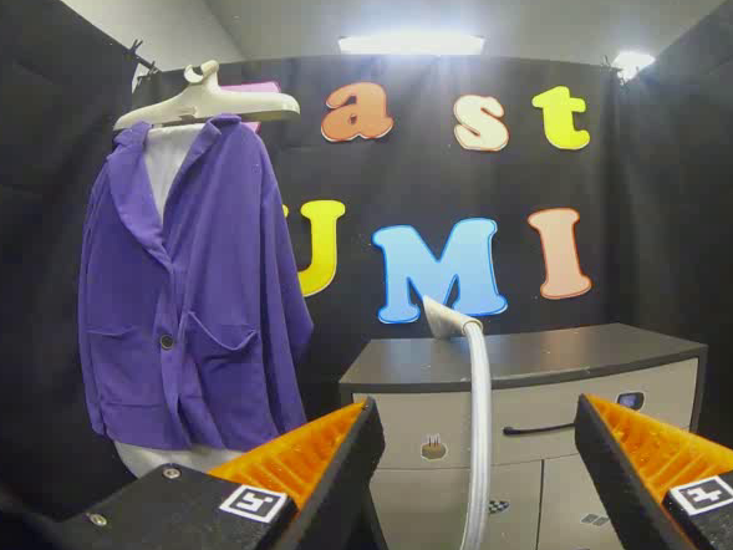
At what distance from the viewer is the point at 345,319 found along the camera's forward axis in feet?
3.521

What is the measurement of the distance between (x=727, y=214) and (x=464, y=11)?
284.9cm

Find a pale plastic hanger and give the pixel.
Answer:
(205,100)

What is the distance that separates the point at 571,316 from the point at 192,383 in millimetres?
952

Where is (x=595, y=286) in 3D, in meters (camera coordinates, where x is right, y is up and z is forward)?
(0.637, -0.052, 1.021)

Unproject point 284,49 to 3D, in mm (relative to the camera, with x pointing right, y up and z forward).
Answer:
(-918, 2333, 3235)

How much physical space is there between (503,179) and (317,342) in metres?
0.734

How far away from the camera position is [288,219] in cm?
112.0

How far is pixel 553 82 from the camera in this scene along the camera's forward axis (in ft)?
3.651

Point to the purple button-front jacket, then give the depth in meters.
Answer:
(193, 288), 0.528 meters

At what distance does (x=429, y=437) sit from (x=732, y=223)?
2.574 feet

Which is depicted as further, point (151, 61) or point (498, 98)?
point (151, 61)

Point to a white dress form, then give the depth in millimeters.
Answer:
[162, 164], 599 millimeters

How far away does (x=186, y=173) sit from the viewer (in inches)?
22.15

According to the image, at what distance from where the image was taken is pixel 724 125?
1.902 ft

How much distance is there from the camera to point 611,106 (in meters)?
1.058

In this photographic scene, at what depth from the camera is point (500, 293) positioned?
3.425 ft

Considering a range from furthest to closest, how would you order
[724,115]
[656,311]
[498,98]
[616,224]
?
1. [498,98]
2. [616,224]
3. [656,311]
4. [724,115]

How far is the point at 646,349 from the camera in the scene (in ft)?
1.657

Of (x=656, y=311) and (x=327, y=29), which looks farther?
(x=327, y=29)
